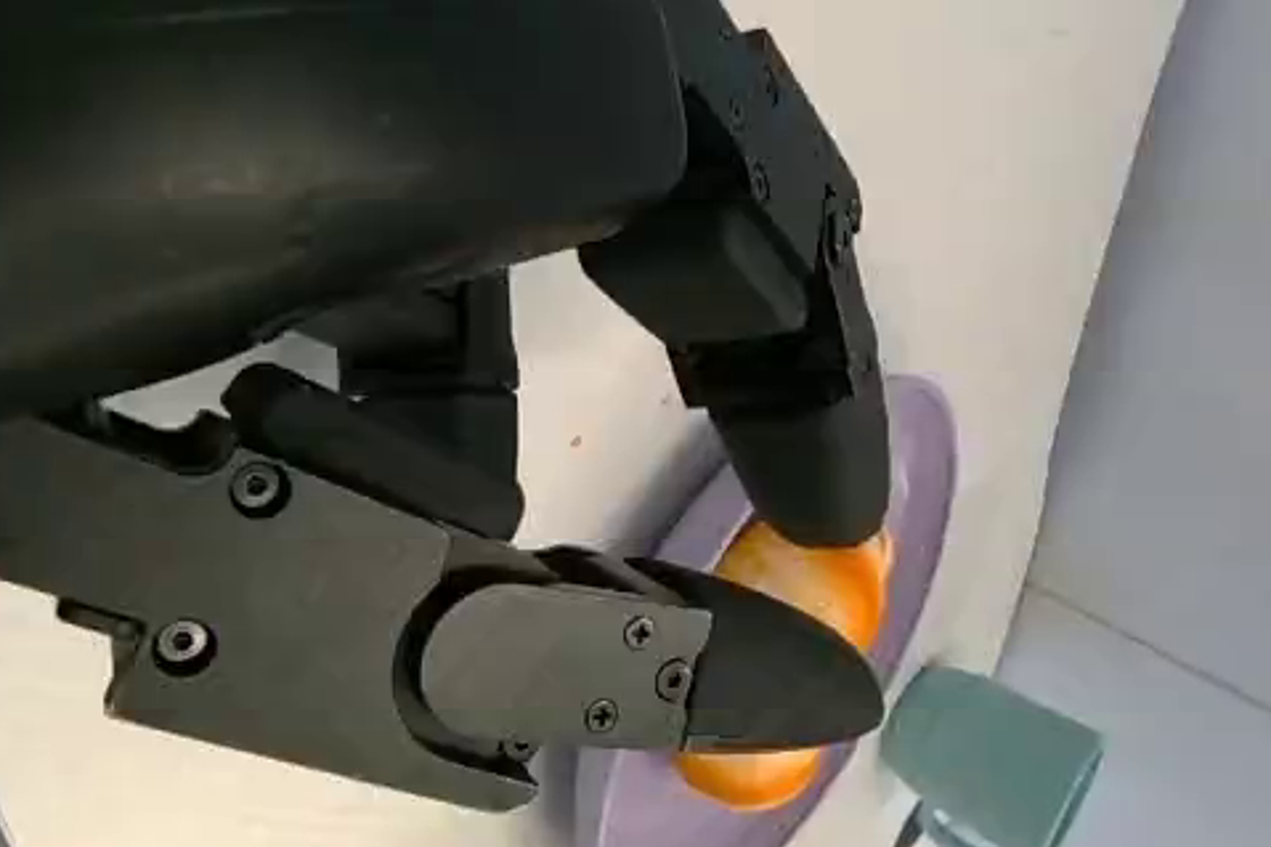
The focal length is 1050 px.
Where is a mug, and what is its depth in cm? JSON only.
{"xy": [996, 766], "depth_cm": 50.0}
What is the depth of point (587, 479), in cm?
26.0
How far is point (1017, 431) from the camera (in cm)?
53.2
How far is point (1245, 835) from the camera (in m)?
0.607
